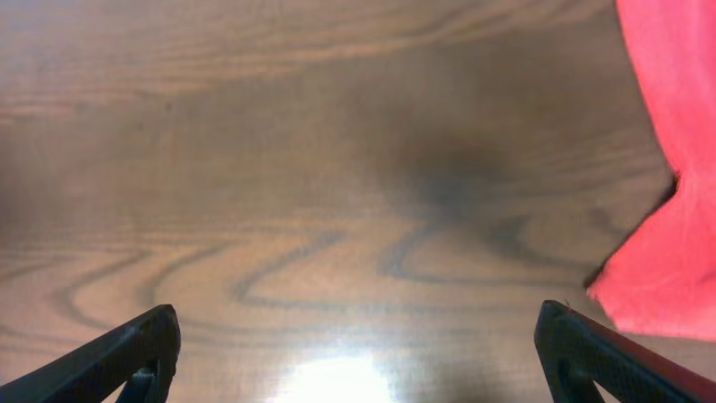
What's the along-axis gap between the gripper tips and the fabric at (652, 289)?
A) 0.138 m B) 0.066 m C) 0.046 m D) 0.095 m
A
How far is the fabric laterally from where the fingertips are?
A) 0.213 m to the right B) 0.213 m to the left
A
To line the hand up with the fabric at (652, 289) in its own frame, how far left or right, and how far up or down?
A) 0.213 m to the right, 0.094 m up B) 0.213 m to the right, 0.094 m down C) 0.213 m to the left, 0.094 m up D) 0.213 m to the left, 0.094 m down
B
